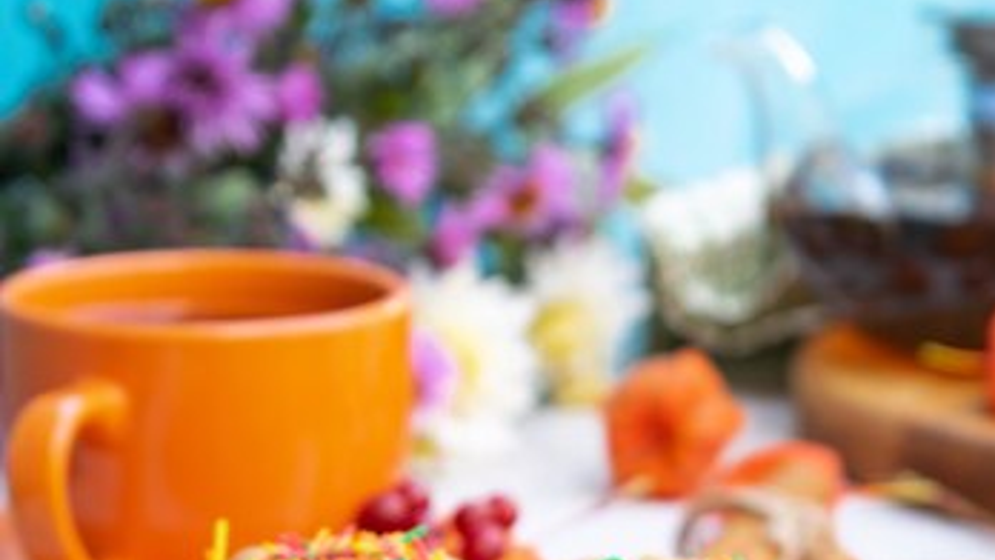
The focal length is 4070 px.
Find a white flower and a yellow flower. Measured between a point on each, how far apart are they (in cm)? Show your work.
White flower: pixel (473, 358), depth ≈ 101.5 cm
Yellow flower: pixel (581, 315), depth ≈ 107.1 cm
Difference across the image ≈ 3.0 cm
Depth difference = 107.1 − 101.5 = 5.6 cm
Straight-line distance = √(difference across the image² + depth difference²) = √(3.0² + 5.6²) = 6.4 cm
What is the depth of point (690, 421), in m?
0.962
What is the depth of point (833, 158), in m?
1.037
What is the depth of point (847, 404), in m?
1.005
